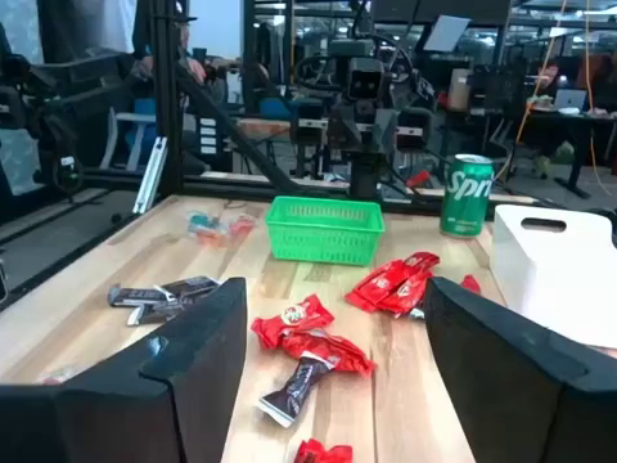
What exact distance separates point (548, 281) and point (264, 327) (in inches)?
10.44

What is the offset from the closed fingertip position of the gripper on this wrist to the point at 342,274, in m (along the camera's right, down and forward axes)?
(0.032, 0.036, 0.413)

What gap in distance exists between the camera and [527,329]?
0.076 metres

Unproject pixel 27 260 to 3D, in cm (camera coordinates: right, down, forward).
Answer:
(-152.2, 15.7, 224.2)

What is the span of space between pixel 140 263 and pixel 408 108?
1.349ft

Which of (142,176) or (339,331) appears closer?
(339,331)

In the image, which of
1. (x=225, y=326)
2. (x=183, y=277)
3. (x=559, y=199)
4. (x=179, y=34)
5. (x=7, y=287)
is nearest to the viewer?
(x=225, y=326)

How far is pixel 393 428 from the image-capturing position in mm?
302

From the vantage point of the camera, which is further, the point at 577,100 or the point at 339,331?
the point at 577,100

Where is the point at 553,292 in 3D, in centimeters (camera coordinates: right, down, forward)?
(22.9, 5.7, 38.9)

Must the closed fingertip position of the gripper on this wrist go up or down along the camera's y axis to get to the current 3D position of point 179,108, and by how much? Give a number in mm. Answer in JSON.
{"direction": "up", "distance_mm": 233}

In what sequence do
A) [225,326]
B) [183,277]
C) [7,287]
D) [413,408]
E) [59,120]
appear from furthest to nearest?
1. [59,120]
2. [183,277]
3. [7,287]
4. [413,408]
5. [225,326]

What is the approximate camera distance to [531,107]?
12.259ft

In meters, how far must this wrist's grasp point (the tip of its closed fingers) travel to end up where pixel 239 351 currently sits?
0.031

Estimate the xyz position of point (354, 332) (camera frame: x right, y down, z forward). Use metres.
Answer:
(0.044, 0.098, 0.409)

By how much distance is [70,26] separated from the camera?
8.986 feet

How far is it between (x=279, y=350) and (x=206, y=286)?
0.126 m

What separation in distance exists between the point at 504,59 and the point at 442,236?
3.934 m

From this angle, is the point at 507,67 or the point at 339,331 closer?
the point at 339,331

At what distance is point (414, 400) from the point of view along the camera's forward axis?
0.329 m

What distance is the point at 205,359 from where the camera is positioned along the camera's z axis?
0.069m

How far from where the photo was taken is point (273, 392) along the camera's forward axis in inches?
12.37

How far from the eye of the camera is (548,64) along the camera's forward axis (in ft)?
12.366

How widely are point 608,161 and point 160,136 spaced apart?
520.8 centimetres

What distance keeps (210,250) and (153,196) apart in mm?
217

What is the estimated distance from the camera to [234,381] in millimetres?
90

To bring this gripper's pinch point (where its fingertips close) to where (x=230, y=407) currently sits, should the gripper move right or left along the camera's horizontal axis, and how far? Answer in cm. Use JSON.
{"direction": "left", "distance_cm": 2.6}
